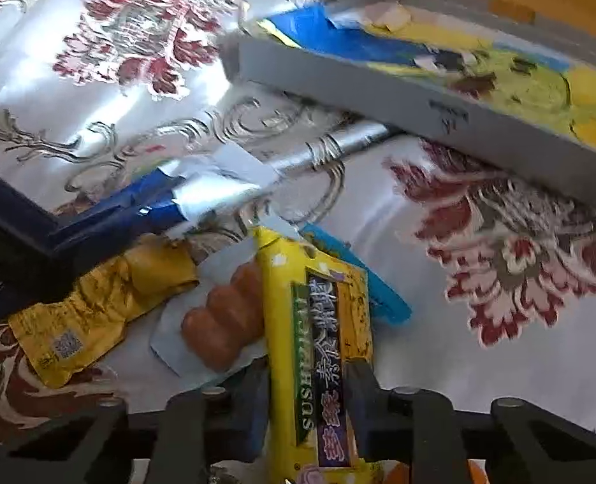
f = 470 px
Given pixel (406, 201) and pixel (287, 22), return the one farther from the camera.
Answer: Pixel (287, 22)
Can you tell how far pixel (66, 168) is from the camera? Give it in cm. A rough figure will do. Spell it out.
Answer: Twenty-nine centimetres
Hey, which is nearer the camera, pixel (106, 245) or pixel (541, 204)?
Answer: Pixel (106, 245)
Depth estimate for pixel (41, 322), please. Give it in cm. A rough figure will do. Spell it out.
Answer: Nineteen centimetres
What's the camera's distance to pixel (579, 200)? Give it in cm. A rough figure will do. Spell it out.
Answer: Twenty-two centimetres
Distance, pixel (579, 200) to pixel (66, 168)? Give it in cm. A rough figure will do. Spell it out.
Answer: Thirty-one centimetres
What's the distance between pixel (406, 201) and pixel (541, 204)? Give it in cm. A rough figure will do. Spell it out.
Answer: Seven centimetres
